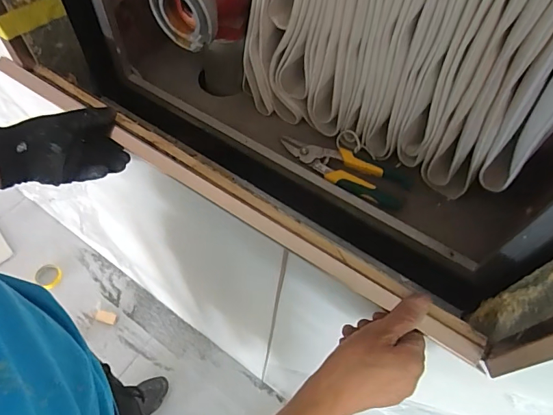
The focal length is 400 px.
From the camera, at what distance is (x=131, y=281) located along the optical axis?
1435 millimetres

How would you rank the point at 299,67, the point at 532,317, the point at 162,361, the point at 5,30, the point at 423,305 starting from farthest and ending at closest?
the point at 162,361
the point at 299,67
the point at 5,30
the point at 423,305
the point at 532,317

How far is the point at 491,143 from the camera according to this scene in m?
0.508

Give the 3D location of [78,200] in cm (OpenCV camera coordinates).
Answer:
(-43.6, -1.4, 85.5)

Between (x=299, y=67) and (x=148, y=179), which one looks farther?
(x=299, y=67)

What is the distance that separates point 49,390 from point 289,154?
0.442 meters

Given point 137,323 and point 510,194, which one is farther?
point 137,323

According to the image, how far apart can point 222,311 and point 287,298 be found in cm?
36.8

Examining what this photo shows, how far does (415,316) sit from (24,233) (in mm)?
1470

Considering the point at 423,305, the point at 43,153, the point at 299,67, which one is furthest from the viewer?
the point at 299,67

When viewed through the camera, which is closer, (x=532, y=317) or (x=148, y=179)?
(x=532, y=317)

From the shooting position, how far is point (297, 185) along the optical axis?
604 mm

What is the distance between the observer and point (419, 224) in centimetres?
56.3

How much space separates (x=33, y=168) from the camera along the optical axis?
0.437m

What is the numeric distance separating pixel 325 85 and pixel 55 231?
4.253ft

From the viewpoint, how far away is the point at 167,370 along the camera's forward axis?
1.275 meters

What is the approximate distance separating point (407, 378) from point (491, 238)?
25.3 centimetres

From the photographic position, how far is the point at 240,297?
758 mm

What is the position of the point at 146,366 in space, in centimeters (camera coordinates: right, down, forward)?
(-42.0, 51.3, 127.5)

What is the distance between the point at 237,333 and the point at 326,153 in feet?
1.789

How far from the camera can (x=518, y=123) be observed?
1.583 ft

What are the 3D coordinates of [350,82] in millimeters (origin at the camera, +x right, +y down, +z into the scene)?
(101, -173, 566)

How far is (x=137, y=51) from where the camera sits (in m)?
0.674
